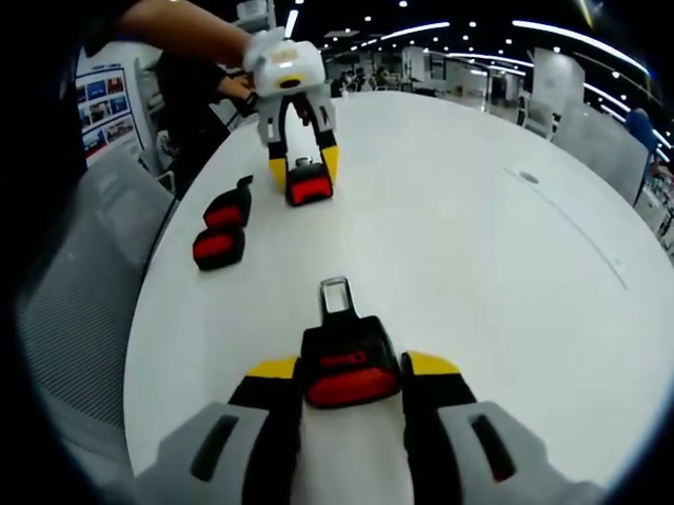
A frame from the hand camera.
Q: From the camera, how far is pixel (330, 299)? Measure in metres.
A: Relative to the camera, pixel (330, 299) sits at a depth of 0.160 m.
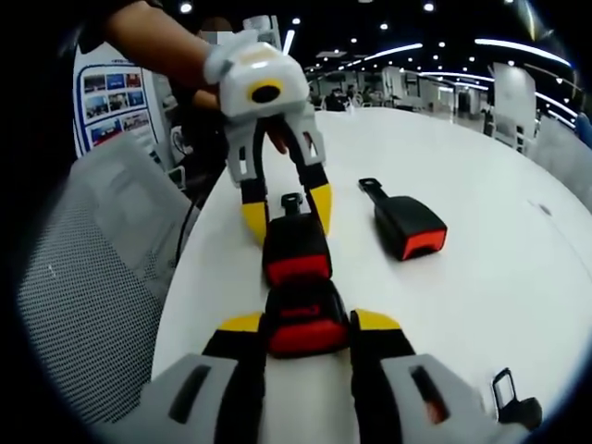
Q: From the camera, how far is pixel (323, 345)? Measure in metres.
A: Relative to the camera, pixel (323, 345) sits at a depth of 0.098 m.
